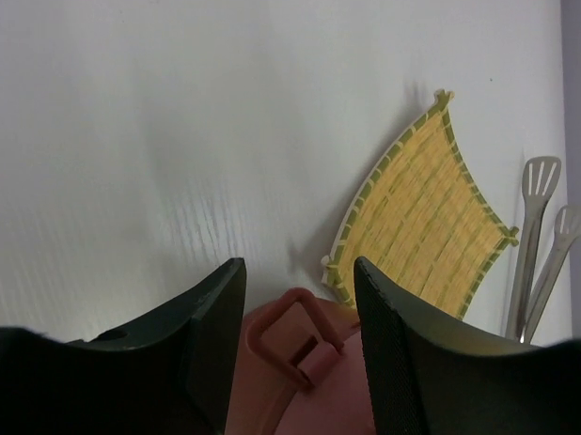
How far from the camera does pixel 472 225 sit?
0.412m

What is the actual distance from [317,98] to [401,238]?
15.3cm

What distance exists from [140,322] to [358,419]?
4.21 inches

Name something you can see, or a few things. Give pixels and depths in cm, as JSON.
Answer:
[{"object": "yellow mat", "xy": [431, 228], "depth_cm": 37.4}]

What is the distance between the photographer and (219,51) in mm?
245

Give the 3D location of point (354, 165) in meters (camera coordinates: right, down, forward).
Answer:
(0.055, -0.044, 0.315)

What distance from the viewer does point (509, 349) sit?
0.039m

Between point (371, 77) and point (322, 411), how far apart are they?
273 millimetres

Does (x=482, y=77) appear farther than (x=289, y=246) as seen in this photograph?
Yes

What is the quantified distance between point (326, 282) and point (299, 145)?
0.347 ft

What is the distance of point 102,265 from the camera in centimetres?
21.0

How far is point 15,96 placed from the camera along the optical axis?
0.609ft

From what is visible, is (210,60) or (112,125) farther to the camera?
(210,60)

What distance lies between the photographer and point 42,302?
0.638 feet

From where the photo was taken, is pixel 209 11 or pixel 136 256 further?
pixel 209 11

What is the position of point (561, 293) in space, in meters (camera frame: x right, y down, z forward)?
(0.443, 0.124, 0.588)

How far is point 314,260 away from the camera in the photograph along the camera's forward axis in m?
0.295

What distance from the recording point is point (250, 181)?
26.1 centimetres
